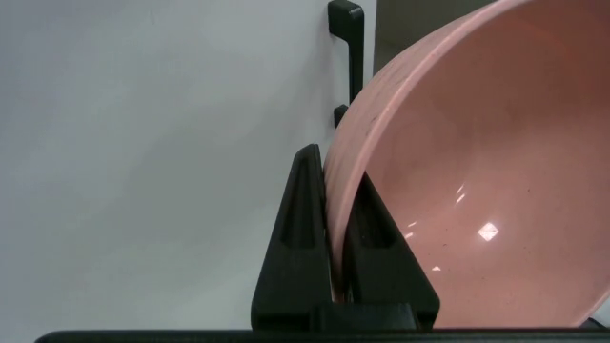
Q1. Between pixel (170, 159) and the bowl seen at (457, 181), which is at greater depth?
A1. Pixel (170, 159)

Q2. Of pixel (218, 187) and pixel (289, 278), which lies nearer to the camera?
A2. Pixel (289, 278)

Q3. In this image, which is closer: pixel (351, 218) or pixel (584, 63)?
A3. Pixel (351, 218)

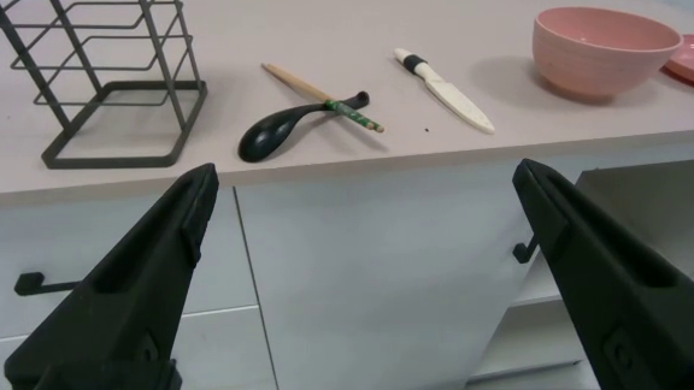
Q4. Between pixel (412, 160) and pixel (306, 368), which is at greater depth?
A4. Pixel (306, 368)

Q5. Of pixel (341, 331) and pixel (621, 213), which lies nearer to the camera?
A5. Pixel (341, 331)

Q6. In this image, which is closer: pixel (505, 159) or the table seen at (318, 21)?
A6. Pixel (505, 159)

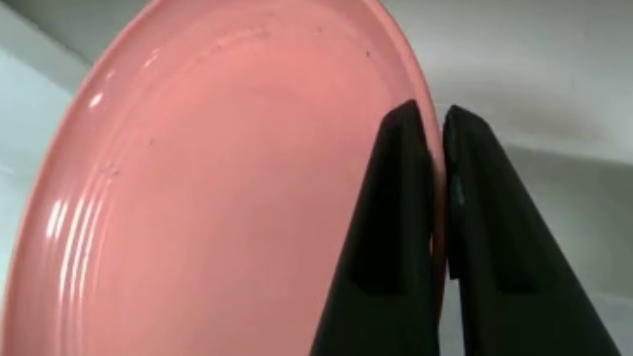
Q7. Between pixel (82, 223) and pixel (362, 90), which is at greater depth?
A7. Pixel (82, 223)

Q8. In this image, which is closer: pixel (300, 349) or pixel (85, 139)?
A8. Pixel (300, 349)

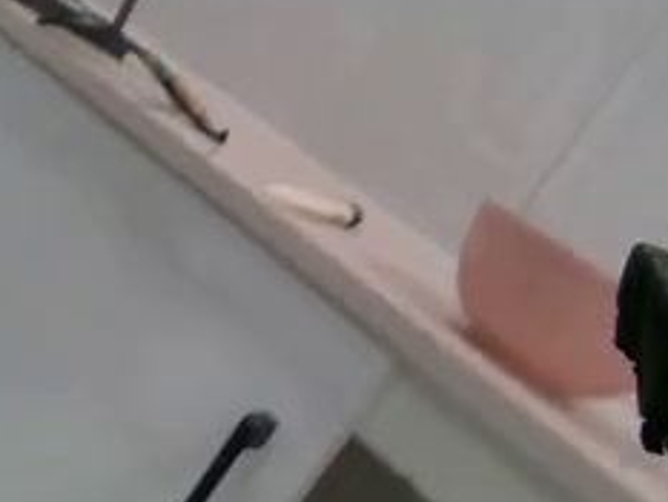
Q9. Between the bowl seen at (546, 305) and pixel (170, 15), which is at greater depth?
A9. Pixel (170, 15)

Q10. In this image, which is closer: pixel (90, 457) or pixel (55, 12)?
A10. Pixel (90, 457)

